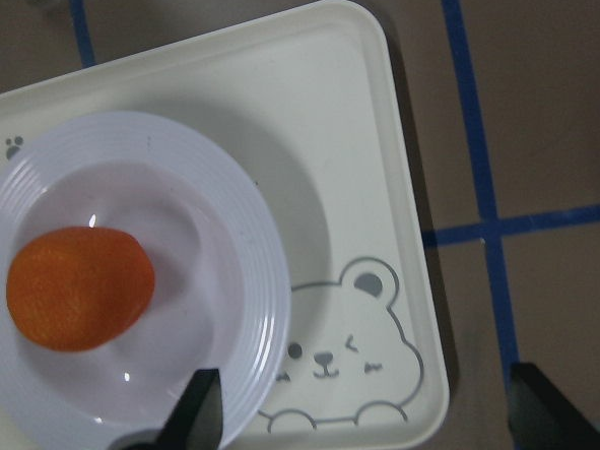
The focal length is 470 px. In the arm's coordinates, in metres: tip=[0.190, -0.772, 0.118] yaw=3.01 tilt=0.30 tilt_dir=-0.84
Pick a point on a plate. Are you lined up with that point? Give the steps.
Plate: at (140, 175)
Going straight down, the gripper lands at: (396, 320)
Offset right in the picture: about -0.145 m
Offset up in the picture: about 0.089 m
Picture right, in the arm's axes = (cos(yaw), sin(yaw)) = (cos(3.01), sin(3.01)) = (-0.991, 0.131)
Picture up, in the arm's axes = (-sin(yaw), cos(yaw)) = (-0.131, -0.991)
Move = offset right * picture right + offset up * picture up = -0.145 * (-0.991, 0.131) + 0.089 * (-0.131, -0.991) = (0.132, -0.107) m
Goal = tip + move = (0.190, -0.772) + (0.132, -0.107) = (0.322, -0.879) m
Length of the move = sqrt(0.132^2 + (-0.107)^2) = 0.170 m
Lined up (within 0.02 m)? 0.170 >= 0.02, so no
